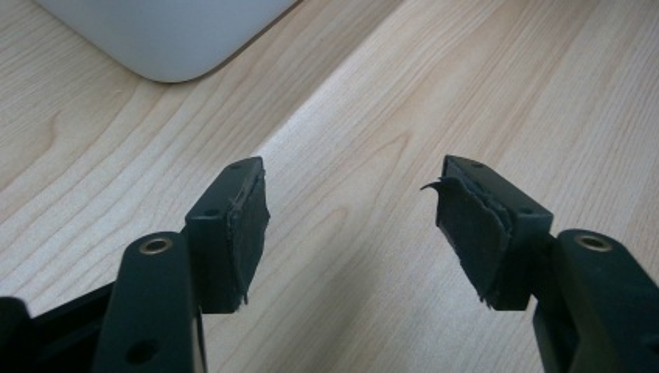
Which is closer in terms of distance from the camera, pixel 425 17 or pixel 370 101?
pixel 370 101

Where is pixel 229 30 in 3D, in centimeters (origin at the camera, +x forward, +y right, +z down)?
(15.7, -4.7, -7.3)

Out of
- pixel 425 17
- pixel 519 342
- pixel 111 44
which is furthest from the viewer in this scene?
pixel 425 17

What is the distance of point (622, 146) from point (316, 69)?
0.159 m

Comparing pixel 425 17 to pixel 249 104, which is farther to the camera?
pixel 425 17

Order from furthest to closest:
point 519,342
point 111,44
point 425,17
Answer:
point 425,17 → point 111,44 → point 519,342

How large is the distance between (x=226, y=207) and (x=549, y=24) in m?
0.221

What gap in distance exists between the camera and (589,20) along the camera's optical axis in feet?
0.662

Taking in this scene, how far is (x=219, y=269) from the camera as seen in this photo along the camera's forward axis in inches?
2.96

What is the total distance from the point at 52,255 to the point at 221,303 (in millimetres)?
99

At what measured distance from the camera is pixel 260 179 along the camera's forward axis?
0.097 m

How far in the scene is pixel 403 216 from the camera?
14.6cm

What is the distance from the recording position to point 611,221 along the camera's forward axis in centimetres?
15.1

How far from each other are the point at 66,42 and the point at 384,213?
7.18 inches

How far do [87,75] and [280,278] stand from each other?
0.139 metres

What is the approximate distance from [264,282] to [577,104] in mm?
180

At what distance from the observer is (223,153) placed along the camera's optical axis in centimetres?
15.3

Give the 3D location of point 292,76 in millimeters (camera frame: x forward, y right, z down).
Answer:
(172, -19, -56)

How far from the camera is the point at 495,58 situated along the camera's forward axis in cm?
18.5

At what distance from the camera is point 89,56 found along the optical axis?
0.169m

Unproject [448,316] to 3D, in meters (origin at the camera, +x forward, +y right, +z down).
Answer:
(0.131, 0.046, 0.050)

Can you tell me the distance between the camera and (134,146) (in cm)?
15.1

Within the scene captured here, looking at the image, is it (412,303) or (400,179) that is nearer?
(412,303)
